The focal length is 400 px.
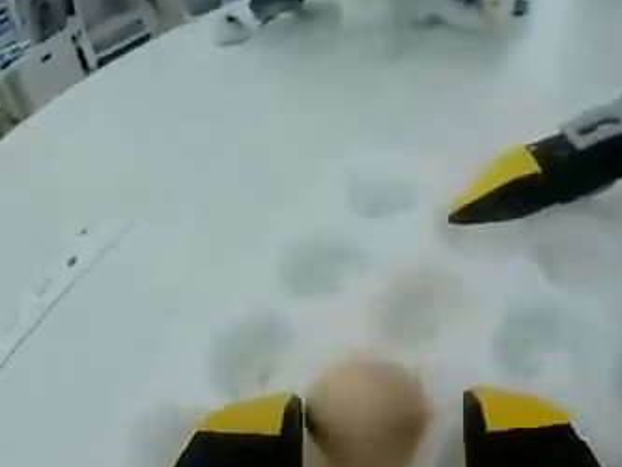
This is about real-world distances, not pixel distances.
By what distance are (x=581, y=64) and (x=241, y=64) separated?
436 millimetres

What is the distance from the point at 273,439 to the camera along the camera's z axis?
8.7 cm

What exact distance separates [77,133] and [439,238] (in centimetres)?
51.5

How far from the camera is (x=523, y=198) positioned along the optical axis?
0.165 metres

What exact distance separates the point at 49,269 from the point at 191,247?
14.0cm

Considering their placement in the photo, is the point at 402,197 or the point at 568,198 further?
the point at 402,197

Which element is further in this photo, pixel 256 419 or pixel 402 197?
pixel 402 197

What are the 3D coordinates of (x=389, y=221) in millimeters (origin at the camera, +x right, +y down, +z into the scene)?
(39, -6, 194)

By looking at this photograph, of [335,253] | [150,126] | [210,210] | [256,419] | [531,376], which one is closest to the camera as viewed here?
[256,419]

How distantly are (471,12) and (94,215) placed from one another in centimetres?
52.8

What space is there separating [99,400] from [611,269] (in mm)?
266

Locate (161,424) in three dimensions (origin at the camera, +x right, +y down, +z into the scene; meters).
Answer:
(-0.063, 0.077, 0.139)

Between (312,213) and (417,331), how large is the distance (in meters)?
0.089

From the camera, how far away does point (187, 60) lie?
0.592m

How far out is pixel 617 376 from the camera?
0.358 ft

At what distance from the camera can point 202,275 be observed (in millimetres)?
232

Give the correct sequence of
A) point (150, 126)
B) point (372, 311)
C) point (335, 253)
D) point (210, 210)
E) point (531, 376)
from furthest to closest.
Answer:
point (150, 126), point (210, 210), point (335, 253), point (372, 311), point (531, 376)

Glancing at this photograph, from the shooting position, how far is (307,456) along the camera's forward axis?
11.8 cm

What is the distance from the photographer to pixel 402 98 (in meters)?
0.338

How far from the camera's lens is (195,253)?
247mm

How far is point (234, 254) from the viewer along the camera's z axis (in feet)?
0.782

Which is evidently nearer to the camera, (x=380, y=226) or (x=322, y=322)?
(x=322, y=322)

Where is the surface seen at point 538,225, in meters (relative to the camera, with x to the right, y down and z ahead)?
(0.110, -0.003, 0.169)
